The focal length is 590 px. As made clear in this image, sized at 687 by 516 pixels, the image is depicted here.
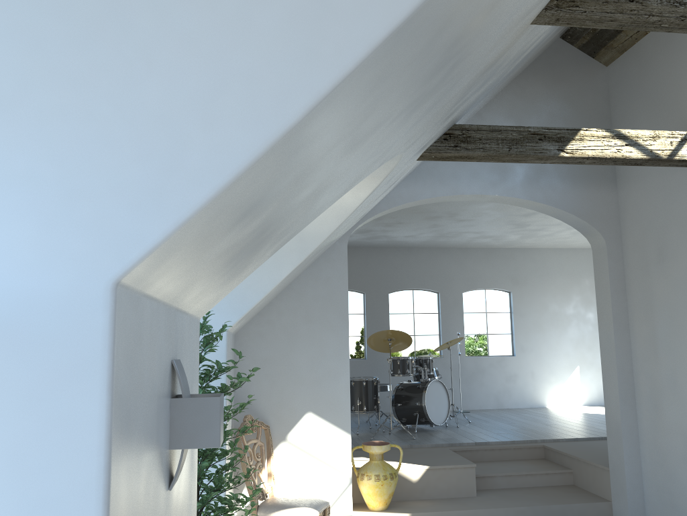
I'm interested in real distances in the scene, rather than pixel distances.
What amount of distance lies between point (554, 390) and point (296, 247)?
840 centimetres

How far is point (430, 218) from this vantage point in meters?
8.38

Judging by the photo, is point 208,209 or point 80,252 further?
point 208,209

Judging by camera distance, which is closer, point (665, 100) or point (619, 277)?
point (665, 100)

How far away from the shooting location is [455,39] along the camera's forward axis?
1507 mm

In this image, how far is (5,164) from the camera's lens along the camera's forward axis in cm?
95

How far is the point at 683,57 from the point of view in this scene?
5021 millimetres

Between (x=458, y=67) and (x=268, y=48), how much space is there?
1178 mm

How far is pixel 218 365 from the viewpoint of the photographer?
349cm

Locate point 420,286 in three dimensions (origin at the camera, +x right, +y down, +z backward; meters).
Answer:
(1.42, 0.52, -10.86)

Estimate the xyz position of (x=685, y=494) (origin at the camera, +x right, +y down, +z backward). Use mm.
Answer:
(2871, 1981, -4997)

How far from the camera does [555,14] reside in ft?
8.42

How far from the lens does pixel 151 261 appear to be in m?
1.01

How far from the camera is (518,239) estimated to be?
33.8 feet

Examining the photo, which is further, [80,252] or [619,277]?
[619,277]

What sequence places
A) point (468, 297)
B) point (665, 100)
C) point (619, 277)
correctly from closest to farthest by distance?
point (665, 100) < point (619, 277) < point (468, 297)

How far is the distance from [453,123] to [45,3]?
3.63 meters

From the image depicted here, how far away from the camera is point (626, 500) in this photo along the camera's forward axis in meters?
5.53

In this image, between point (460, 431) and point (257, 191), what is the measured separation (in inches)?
299

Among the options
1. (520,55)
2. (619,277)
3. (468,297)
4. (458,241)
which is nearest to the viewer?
(520,55)

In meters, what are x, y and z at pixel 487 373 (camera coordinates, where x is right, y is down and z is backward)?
(2.61, 2.10, -10.80)

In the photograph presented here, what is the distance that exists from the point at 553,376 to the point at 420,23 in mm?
10853

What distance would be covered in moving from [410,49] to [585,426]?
8287 millimetres
